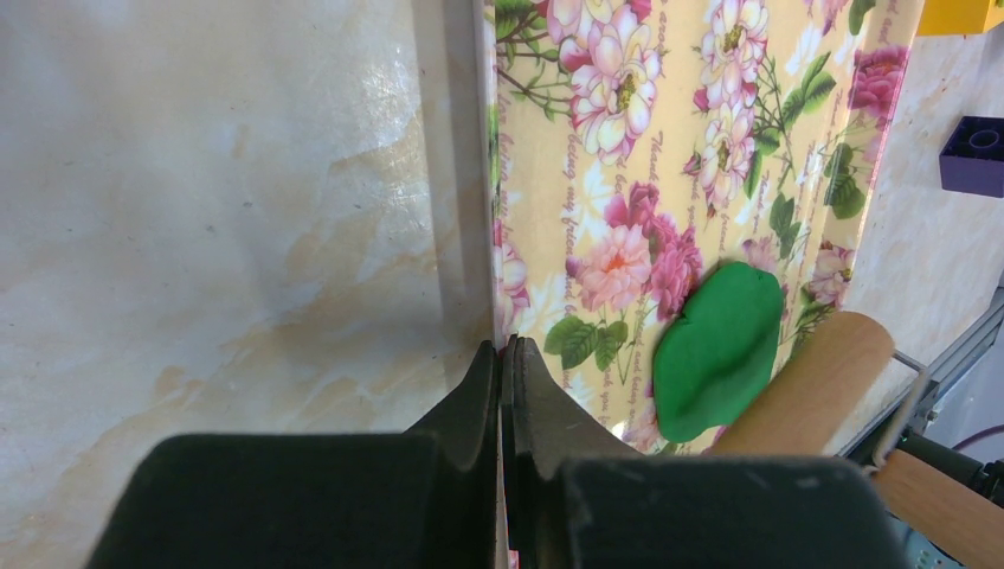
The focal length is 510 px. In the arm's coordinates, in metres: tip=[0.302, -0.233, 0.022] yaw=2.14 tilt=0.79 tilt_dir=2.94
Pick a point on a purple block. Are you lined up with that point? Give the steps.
Purple block: pixel (971, 159)
Going straight down, the gripper lands at: (498, 343)
Error right in the picture ≈ 0.340 m
Error up in the picture ≈ 0.038 m
Picture right, in the arm's axes = (cos(yaw), sin(yaw)) = (cos(2.14), sin(2.14)) = (-0.539, 0.842)
Picture up, in the arm's axes = (-sin(yaw), cos(yaw)) = (-0.842, -0.539)
Move = error right · picture right + error up · picture up = 0.340 · (-0.539, 0.842) + 0.038 · (-0.842, -0.539) = (-0.215, 0.266) m
New position = tip + move = (0.302, -0.233) + (-0.215, 0.266) = (0.087, 0.033) m
Distance to move = √((-0.215)² + 0.266²) = 0.342 m
Lined up (within 0.02 m)? 0.342 ≥ 0.02, so no
